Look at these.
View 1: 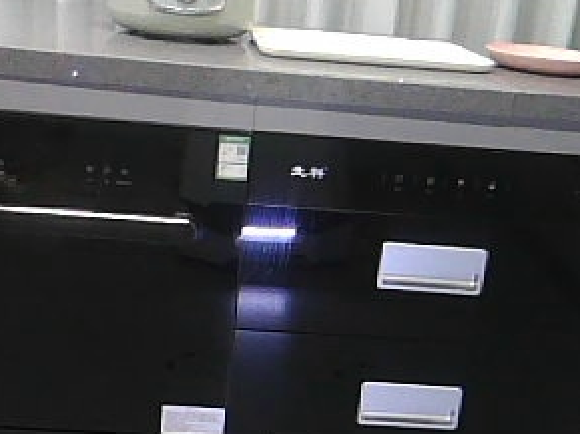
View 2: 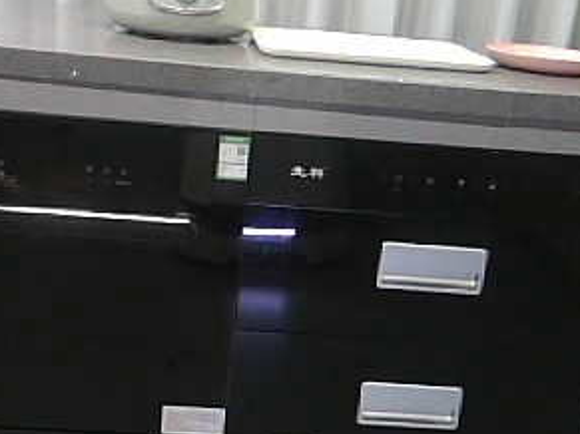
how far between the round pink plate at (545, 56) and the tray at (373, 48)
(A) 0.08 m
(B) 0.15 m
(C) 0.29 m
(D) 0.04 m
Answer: C
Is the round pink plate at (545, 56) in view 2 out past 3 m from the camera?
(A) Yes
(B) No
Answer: B
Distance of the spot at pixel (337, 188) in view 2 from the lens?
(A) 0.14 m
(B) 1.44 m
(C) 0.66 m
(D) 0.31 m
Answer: B
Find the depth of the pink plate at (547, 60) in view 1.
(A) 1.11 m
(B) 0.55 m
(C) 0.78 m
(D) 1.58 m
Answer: D
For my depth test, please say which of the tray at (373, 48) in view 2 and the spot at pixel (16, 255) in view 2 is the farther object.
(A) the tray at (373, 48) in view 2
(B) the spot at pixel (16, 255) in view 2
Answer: A
